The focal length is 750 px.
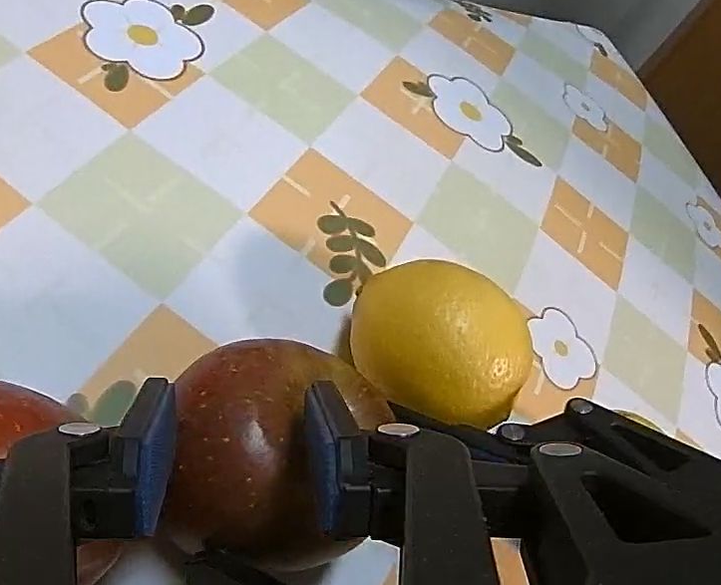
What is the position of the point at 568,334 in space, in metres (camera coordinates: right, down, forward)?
(0.096, 0.020, 0.334)

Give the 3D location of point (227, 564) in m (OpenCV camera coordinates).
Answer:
(-0.027, 0.060, 0.154)

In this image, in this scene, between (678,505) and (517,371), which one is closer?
(678,505)

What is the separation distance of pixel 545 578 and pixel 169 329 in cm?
16.9

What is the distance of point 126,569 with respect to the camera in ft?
0.607

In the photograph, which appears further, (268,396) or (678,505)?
(268,396)

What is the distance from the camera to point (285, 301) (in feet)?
0.862

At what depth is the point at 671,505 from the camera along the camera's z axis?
8.7 cm

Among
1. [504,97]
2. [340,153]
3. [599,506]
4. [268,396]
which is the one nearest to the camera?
[599,506]

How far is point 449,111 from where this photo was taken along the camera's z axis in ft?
1.261

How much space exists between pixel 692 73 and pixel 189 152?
2.325 feet

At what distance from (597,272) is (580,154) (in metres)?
0.094

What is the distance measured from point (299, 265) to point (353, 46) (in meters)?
0.157

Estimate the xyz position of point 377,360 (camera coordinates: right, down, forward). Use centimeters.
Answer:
(0.6, 2.1, 23.5)

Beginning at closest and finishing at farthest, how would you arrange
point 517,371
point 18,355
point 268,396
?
point 268,396 → point 18,355 → point 517,371

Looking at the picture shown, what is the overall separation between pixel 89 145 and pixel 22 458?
187 mm

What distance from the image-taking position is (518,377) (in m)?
0.238

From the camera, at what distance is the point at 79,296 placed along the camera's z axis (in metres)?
0.221

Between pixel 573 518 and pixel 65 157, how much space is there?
0.220m

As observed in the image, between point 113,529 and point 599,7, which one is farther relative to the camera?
point 599,7

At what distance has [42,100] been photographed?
0.253 meters

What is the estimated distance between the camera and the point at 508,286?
0.329 m

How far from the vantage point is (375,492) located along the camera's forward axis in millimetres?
112
